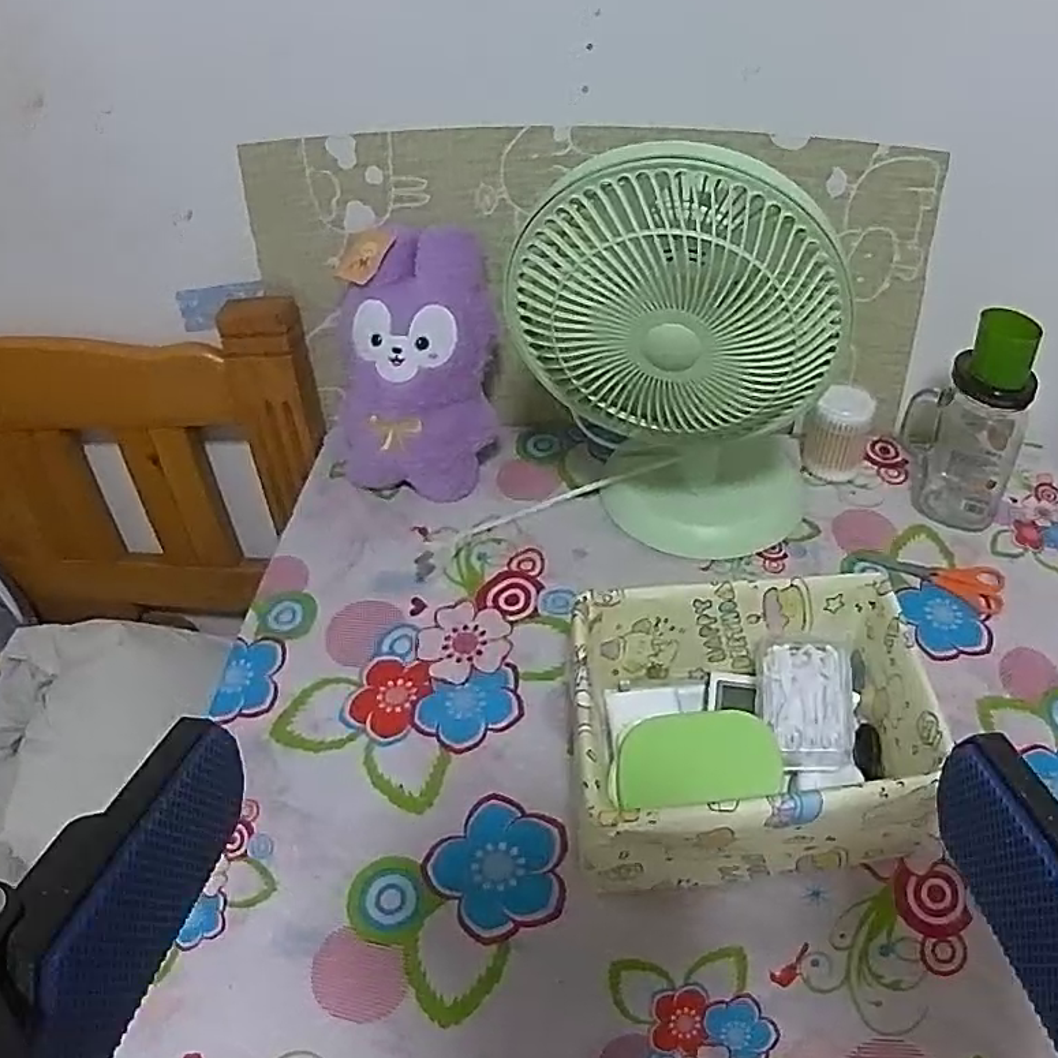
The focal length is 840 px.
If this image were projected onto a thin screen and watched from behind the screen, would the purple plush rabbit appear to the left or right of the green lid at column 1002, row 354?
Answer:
right
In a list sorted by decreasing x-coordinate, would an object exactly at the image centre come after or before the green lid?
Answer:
after
